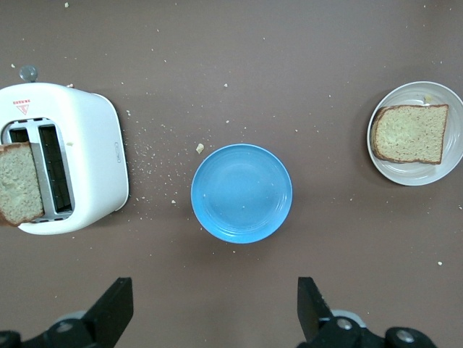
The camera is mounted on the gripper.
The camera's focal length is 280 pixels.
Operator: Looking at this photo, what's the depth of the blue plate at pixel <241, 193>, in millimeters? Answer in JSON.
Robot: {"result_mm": 564}
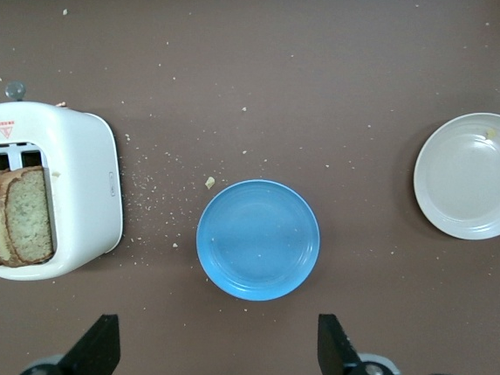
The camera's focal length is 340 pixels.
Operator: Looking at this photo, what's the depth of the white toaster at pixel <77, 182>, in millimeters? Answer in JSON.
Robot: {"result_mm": 422}
